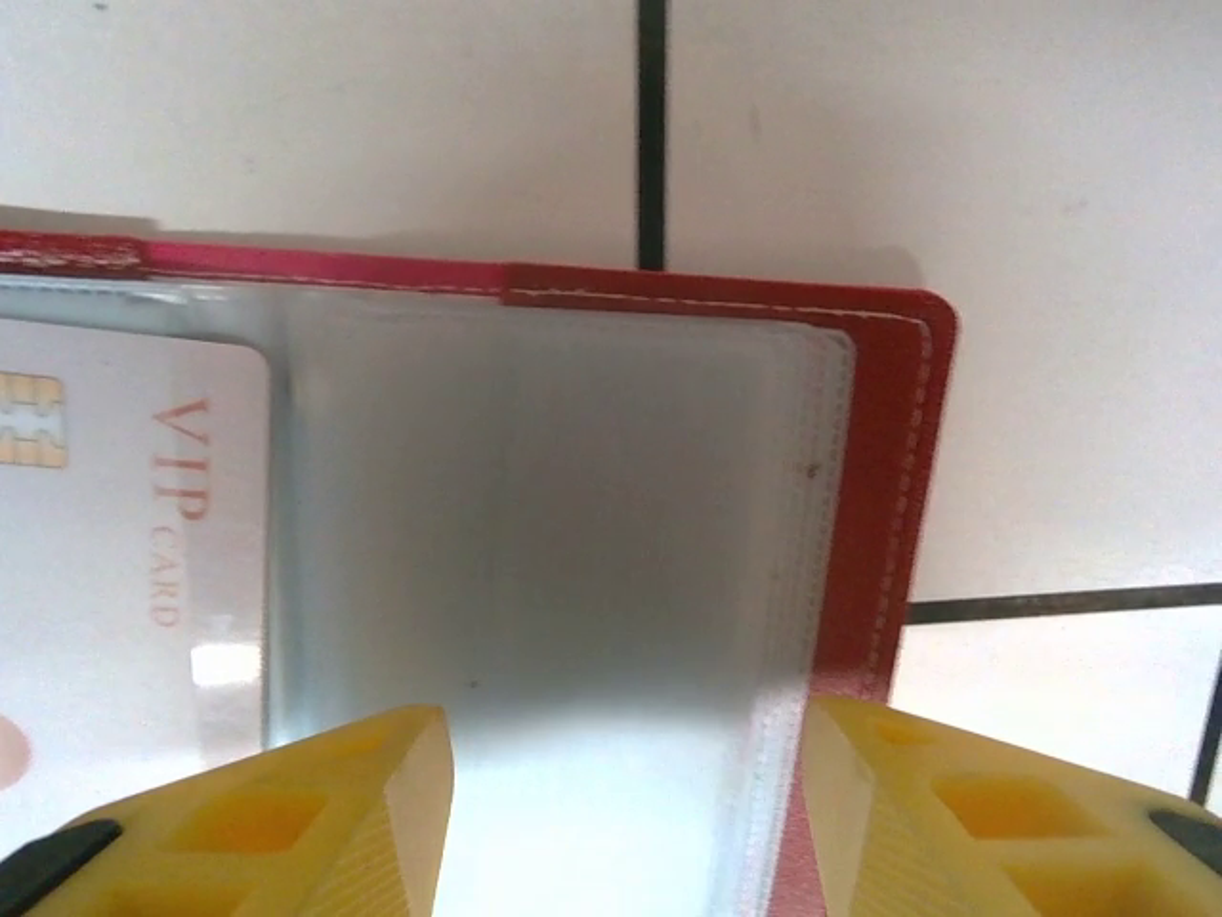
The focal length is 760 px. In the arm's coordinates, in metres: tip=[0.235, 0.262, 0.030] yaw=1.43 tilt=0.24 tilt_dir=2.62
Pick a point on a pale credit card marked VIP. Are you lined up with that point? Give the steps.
Pale credit card marked VIP: at (115, 574)
Spot straight below the gripper: (615, 675)
Gap right in the image ≈ -0.064 m
Gap up in the image ≈ 0.021 m
Image right, in the arm's axes = (cos(yaw), sin(yaw)) = (cos(1.43), sin(1.43)) = (0.140, 0.990)
Image up, in the arm's axes = (-sin(yaw), cos(yaw)) = (-0.990, 0.140)
Move = gap right × image right + gap up × image up = -0.064 × (0.140, 0.990) + 0.021 × (-0.990, 0.140) = (-0.030, -0.060) m
Goal = tip + move = (0.235, 0.262) + (-0.030, -0.060) = (0.205, 0.202) m
Distance to move = √((-0.030)² + (-0.060)²) = 0.067 m
Lined up (within 0.02 m)? 0.067 ≥ 0.02, so no
